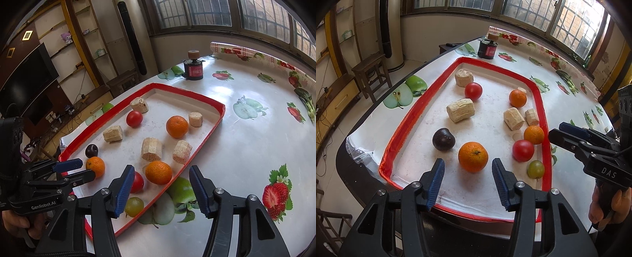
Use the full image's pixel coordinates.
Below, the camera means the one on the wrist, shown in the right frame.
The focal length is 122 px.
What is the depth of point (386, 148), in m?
0.110
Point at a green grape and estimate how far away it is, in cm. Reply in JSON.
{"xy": [536, 169], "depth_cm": 14.4}
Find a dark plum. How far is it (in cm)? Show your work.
Location: (443, 139)
Edges: (436, 131), (450, 149)
Size in pixels = sqrt((450 - 436)^2 + (149 - 131)^2) = 23 px
Actual size ≈ 2.7 cm
Distance = focal length * actual size / size in pixels = 122 * 2.7 / 23 = 14.3 cm
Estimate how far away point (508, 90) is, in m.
0.262
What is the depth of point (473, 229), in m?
0.095
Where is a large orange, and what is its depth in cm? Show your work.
Location: (473, 156)
Edges: (461, 146), (483, 168)
Size in pixels = sqrt((483 - 461)^2 + (168 - 146)^2) = 31 px
Actual size ≈ 3.5 cm
Distance = focal length * actual size / size in pixels = 122 * 3.5 / 31 = 13.8 cm
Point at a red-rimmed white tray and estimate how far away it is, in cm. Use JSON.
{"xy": [403, 126], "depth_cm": 13.4}
